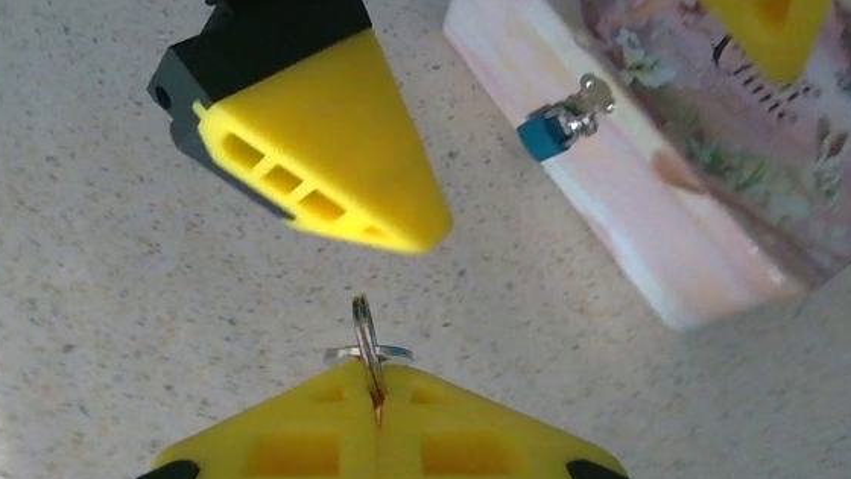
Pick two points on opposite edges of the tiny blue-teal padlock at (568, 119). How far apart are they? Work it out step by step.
True span ≈ 2.3 cm
Edges: (556, 102), (581, 137)
Span in pixels = √((581 − 556)² + (137 − 102)²) = 43 px
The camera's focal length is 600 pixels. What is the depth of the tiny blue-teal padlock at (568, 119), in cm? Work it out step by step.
Distance from the camera = focal length × true span / span in pixels = 600 × 2.3 / 43 = 32.1 cm
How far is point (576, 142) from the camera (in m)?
0.318
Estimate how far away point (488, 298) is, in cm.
31.0
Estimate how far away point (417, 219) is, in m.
0.145
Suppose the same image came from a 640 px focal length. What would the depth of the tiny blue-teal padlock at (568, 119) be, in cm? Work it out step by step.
Distance from the camera = focal length × true span / span in pixels = 640 × 2.3 / 43 = 34.2 cm
